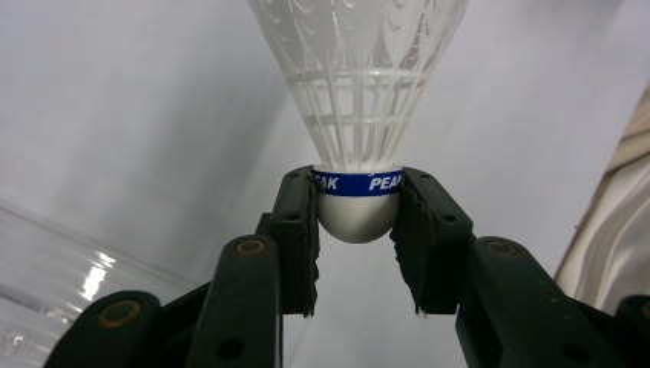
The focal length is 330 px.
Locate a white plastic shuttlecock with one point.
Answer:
(357, 115)

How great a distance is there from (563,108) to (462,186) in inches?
3.71

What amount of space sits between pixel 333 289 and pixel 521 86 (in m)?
0.194

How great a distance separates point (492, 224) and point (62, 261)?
0.945ft

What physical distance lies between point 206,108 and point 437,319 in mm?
215

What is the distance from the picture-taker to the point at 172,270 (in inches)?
8.49

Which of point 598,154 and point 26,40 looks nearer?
point 26,40

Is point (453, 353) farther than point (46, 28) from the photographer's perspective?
Yes

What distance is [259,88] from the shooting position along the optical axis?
0.708ft

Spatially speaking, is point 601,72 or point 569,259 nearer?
point 601,72

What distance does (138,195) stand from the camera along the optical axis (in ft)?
0.693

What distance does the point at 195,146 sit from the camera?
0.213 meters

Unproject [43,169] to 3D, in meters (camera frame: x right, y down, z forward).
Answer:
(-0.174, -0.009, 0.204)

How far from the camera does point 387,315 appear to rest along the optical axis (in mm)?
233

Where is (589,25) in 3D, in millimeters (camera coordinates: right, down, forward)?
(189, -114, 236)

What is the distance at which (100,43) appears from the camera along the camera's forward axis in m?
0.204

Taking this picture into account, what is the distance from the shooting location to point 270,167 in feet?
0.720

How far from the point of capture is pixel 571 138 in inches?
9.44
